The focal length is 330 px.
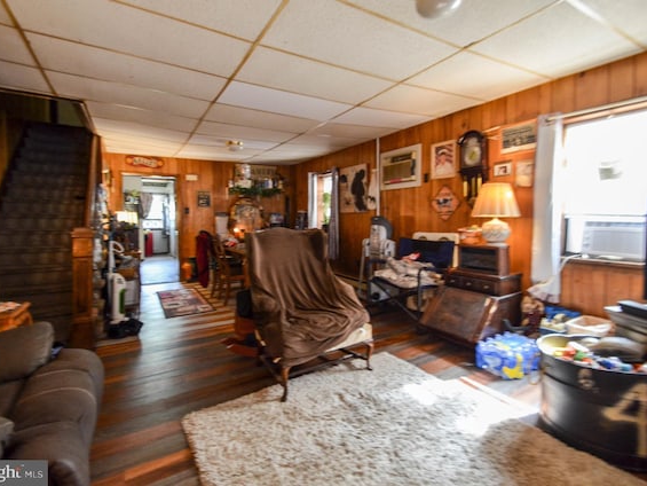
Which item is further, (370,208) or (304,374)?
(370,208)

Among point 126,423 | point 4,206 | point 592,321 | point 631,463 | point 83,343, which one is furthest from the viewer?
point 4,206

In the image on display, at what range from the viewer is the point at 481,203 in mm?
2986

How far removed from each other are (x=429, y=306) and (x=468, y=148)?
1.74 metres

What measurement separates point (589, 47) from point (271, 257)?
280 cm

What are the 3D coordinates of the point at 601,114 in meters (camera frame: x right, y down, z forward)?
(2.19, -1.01, 2.49)

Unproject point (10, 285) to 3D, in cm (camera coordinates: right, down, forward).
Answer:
(-311, 43, 338)

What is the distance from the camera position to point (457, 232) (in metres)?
3.65

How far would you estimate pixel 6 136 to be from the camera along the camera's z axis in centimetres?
444

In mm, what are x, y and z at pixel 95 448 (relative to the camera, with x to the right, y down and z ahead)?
(-1217, 1102, 1800)

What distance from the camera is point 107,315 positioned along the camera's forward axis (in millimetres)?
3576

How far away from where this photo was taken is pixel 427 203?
4.08m

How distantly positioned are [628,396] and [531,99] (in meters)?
2.54

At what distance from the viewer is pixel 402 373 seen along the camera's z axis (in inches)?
99.3

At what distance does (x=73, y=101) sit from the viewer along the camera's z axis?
336cm

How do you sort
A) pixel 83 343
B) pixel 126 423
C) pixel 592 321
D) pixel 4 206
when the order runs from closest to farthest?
pixel 126 423 < pixel 592 321 < pixel 83 343 < pixel 4 206

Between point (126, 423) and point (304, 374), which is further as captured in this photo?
point (304, 374)

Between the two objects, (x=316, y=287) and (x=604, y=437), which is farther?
(x=316, y=287)

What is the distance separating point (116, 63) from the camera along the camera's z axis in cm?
248

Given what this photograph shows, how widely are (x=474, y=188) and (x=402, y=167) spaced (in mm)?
1196

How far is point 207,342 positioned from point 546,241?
3.28 m

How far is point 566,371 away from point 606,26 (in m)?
2.09

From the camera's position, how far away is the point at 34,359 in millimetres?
1711
